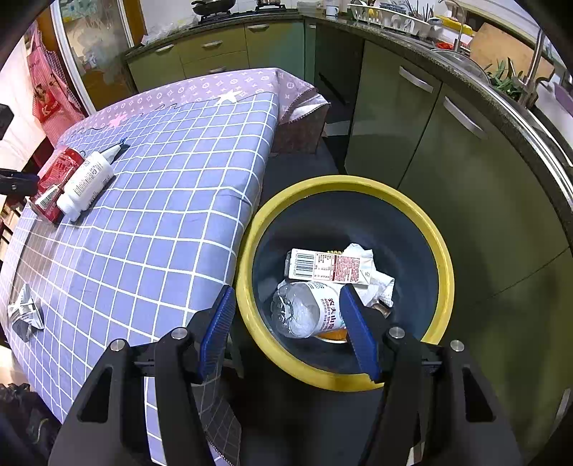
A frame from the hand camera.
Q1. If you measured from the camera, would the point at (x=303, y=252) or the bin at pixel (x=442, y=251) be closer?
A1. I'd say the bin at pixel (x=442, y=251).

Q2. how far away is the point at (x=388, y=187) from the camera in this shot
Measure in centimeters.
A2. Approximately 24.6 cm.

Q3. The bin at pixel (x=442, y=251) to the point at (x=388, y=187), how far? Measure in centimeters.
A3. They're about 10.2 cm apart.

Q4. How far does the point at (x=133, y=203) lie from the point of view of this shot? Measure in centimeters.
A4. It's roughly 19.3 cm from the lens.

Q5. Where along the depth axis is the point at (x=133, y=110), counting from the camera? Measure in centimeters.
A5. Somewhere near 30.9 cm.

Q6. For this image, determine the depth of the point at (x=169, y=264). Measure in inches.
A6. Roughly 6.2 in.

